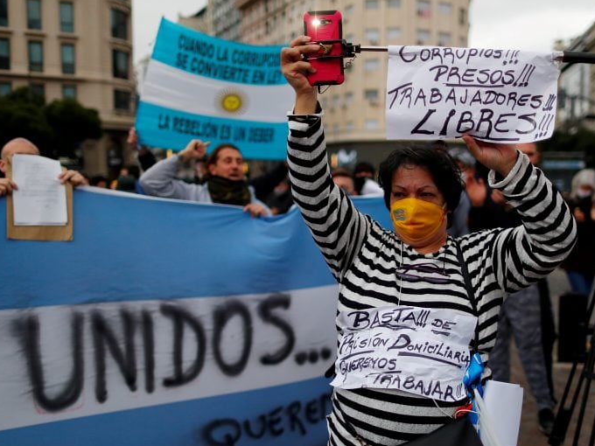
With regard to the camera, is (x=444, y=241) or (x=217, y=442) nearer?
(x=444, y=241)

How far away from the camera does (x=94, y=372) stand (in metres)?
2.84

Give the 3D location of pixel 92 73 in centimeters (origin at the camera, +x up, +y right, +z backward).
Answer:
(1226, -1686, -4668)

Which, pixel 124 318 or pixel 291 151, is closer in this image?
pixel 291 151

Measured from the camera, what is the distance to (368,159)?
44859 millimetres

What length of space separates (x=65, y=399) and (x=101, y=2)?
49965mm

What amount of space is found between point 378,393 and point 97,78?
163 feet

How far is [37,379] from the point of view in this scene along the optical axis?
2700 mm

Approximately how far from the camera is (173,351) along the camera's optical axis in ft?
10.0

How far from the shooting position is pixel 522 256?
5.54 ft

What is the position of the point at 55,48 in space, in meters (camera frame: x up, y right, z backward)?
(14.12, -19.57, -45.97)

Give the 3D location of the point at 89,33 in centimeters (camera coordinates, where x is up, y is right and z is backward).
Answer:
(1544, -1693, -4632)

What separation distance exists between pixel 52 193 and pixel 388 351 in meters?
1.88

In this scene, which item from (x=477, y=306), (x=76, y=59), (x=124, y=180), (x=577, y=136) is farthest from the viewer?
(x=76, y=59)

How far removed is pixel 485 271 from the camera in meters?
1.75

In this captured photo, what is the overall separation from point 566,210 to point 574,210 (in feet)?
10.7

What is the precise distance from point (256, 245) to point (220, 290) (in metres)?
0.36

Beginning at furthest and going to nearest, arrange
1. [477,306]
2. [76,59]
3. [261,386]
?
[76,59] > [261,386] > [477,306]

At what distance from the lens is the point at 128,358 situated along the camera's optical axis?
2.94 meters

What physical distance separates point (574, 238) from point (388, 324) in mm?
599

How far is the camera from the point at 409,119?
1767 mm

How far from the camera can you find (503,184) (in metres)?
1.62
